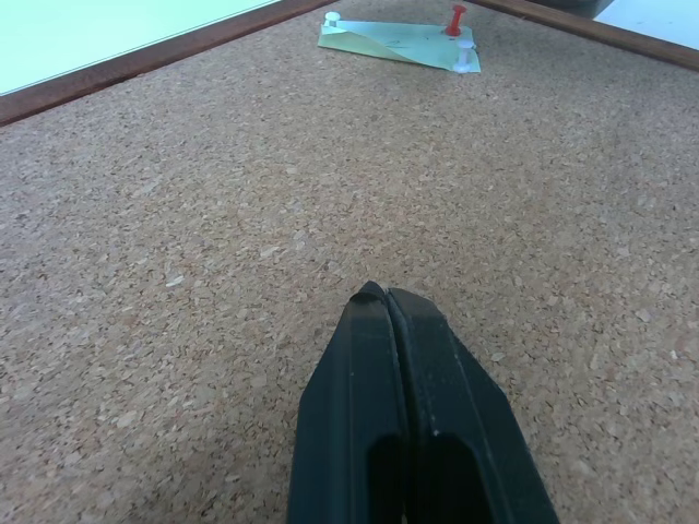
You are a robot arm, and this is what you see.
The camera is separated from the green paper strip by 20 centimeters.
